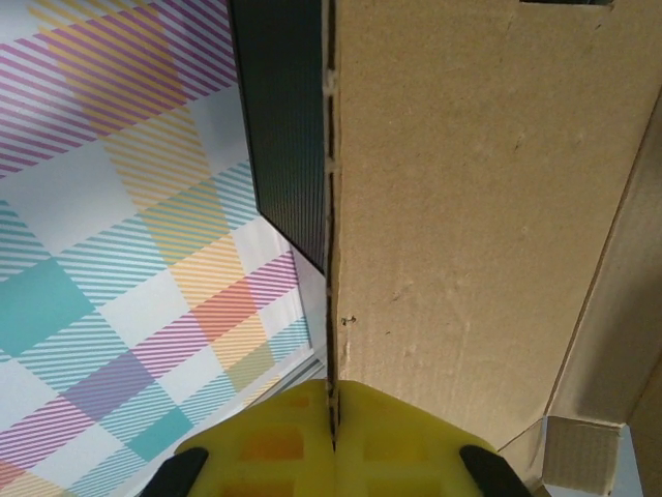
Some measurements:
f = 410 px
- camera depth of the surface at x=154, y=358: 550 mm
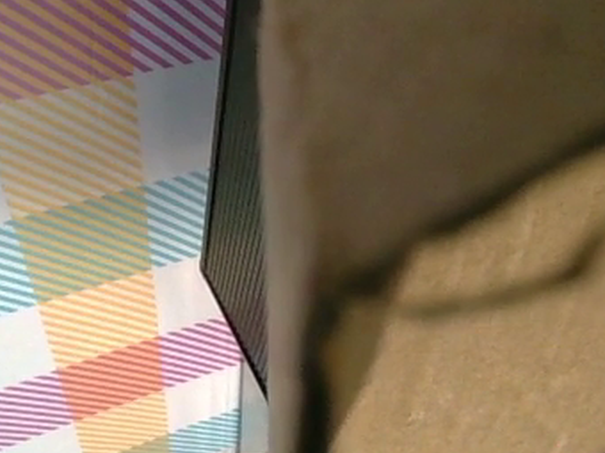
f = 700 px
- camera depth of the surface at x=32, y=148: 405 mm
